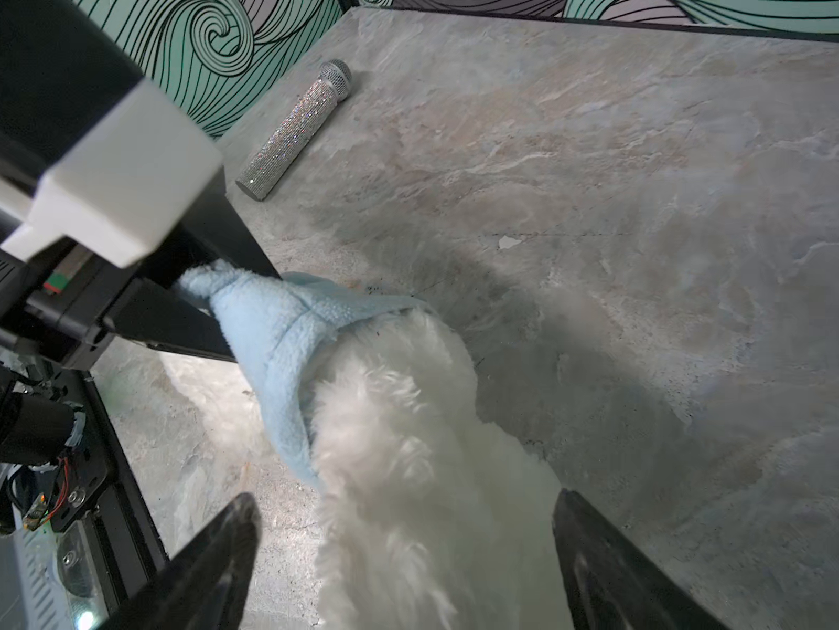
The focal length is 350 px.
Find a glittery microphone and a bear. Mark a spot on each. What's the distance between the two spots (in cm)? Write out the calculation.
Glittery microphone: at (293, 129), depth ≈ 49.1 cm
Bear: at (398, 437), depth ≈ 11.6 cm
Difference in the image plane ≈ 31.2 cm
Depth difference = 49.1 − 11.6 = 37.5 cm
Total distance = √(difference in the image plane² + depth difference²) = √(31.2² + 37.5²) = 48.8 cm
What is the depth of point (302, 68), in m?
0.64
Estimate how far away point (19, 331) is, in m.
0.12
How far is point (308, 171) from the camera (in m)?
0.49
